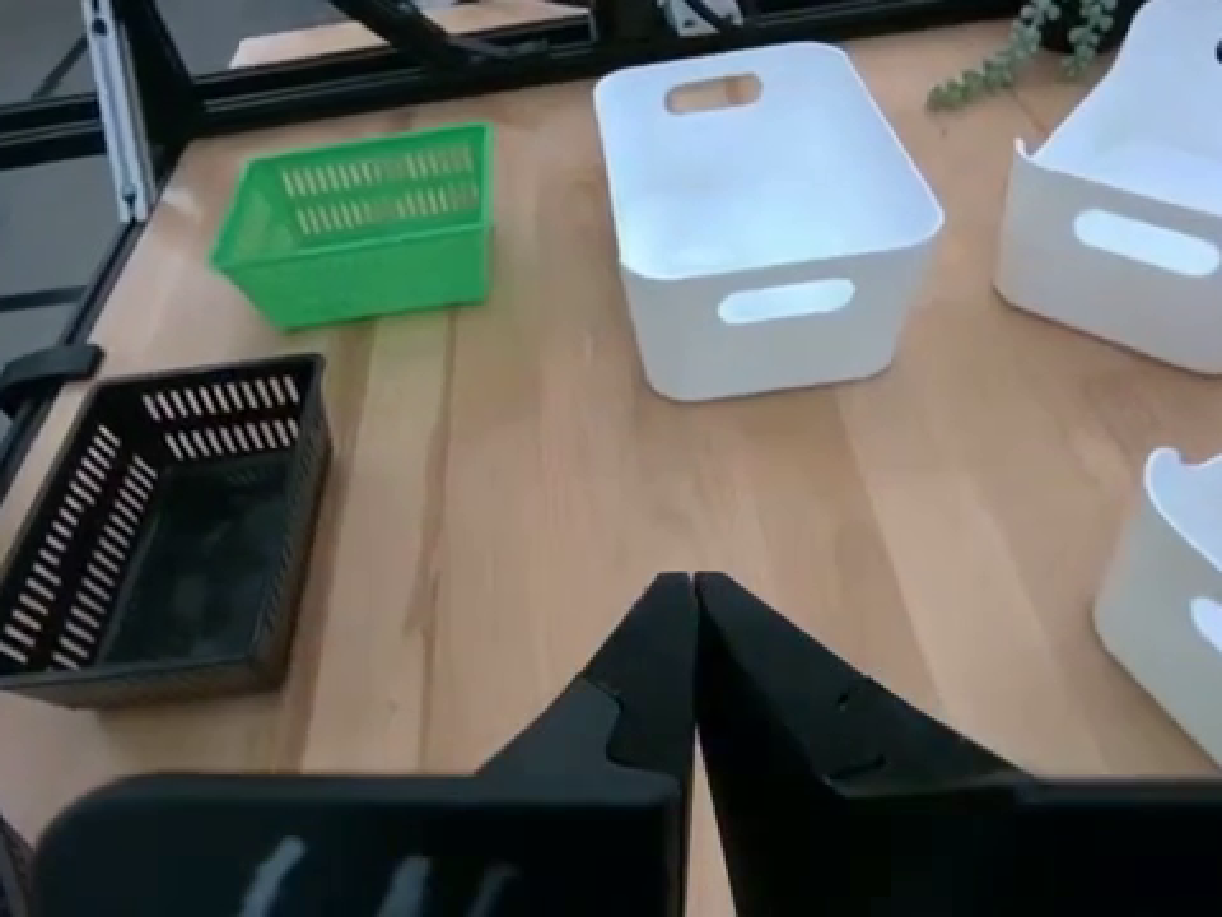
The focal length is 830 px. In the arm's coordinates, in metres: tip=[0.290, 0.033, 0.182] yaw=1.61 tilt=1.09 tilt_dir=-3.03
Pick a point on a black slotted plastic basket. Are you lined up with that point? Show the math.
Black slotted plastic basket: pixel (143, 602)
Going straight down, the gripper lands: below the picture
Error right in the picture ~ -0.237 m
Error up in the picture ~ 0.130 m
Picture right, in the arm's axes = (cos(yaw), sin(yaw)) = (cos(1.61), sin(1.61)) = (-0.039, 0.999)
Picture up, in the arm's axes = (-sin(yaw), cos(yaw)) = (-0.999, -0.039)
Move = error right * picture right + error up * picture up = -0.237 * (-0.039, 0.999) + 0.130 * (-0.999, -0.039) = (-0.121, -0.242) m
Target = tip + move = (0.290, 0.033) + (-0.121, -0.242) = (0.169, -0.209) m
Distance to move = sqrt((-0.121)**2 + (-0.242)**2) = 0.271 m
Lined up (within 0.02 m)? 0.271 >= 0.02, so no
